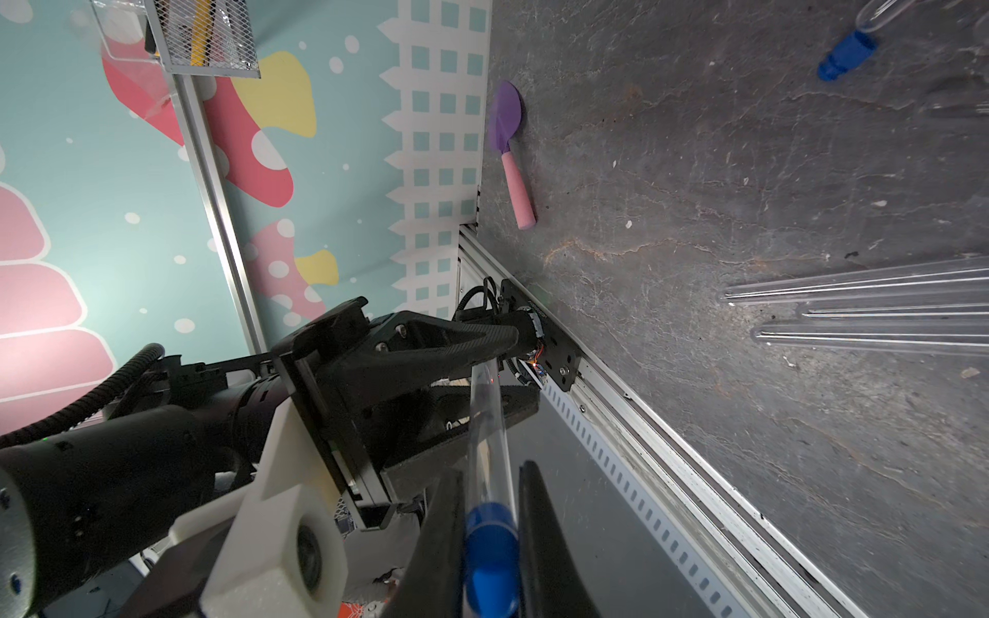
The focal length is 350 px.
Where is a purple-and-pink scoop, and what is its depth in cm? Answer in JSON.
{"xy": [510, 159], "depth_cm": 48.6}
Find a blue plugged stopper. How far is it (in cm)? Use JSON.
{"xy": [490, 552], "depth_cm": 6.6}
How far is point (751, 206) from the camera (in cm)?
25.0
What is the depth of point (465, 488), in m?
0.082
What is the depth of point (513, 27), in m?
0.471
